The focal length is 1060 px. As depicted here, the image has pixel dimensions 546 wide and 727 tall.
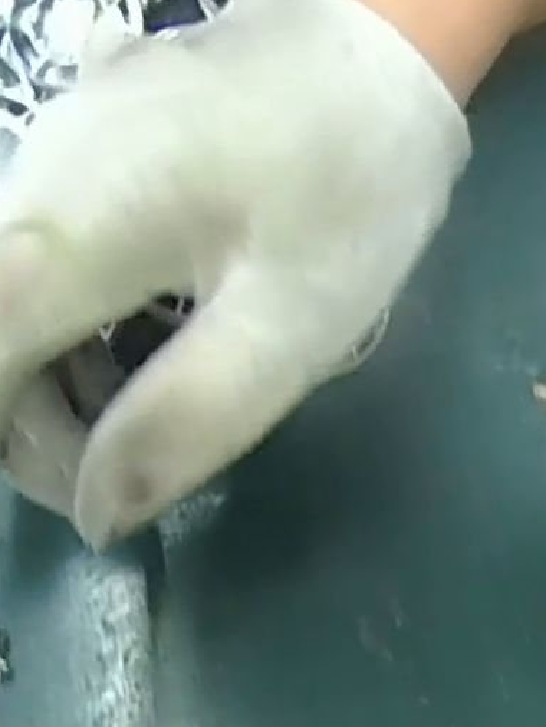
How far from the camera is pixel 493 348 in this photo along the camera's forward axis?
1.009 ft

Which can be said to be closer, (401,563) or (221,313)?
(221,313)

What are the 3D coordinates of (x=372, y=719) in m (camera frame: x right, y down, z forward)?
(0.025, 0.089, 0.273)

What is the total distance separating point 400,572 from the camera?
11.29 inches

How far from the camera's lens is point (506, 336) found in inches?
12.14

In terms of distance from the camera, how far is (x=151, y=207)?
189 mm

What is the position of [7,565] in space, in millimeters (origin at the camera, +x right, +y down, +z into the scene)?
(-67, 51, 279)

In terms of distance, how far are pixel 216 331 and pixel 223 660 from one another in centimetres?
11.1

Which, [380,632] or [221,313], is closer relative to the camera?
[221,313]

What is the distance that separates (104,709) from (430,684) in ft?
0.27

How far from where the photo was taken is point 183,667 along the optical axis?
0.28 metres

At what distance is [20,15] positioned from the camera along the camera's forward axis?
303 millimetres

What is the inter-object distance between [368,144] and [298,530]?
0.12 metres

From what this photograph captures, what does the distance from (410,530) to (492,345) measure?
2.33 inches

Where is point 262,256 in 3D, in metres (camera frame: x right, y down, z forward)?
(-0.002, -0.020, 0.197)

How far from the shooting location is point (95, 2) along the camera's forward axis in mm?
304

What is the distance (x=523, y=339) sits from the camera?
30.9 centimetres

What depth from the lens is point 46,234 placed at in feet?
0.62

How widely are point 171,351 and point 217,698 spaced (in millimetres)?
109
